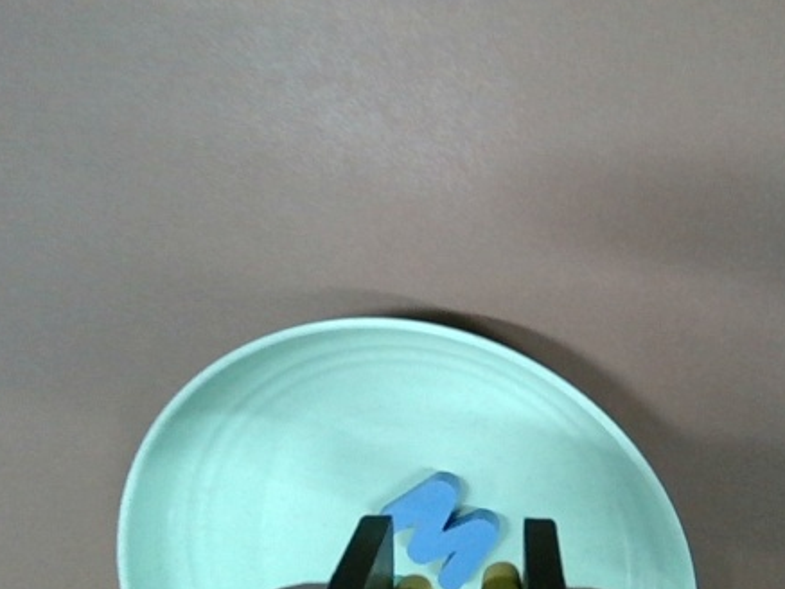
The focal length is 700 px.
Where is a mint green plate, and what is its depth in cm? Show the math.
Location: (320, 419)
Endpoints: (130, 473), (656, 477)
Apparent size = sqrt((656 - 130)^2 + (477 - 473)^2) = 526 px
Actual size: about 17.6 cm
Distance from the camera = focal length * actual size / apparent size = 700 * 17.6 / 526 = 23.4 cm
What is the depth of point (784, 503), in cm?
23.3
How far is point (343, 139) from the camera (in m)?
0.228
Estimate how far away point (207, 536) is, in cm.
25.8
